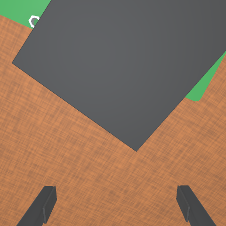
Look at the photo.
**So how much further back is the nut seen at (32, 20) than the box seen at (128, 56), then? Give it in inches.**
2.2

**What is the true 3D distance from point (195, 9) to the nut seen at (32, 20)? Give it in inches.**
7.1

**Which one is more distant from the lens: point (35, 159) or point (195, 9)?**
point (35, 159)

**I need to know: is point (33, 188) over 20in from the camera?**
No

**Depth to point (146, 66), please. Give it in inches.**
6.3

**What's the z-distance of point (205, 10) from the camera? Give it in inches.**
5.8

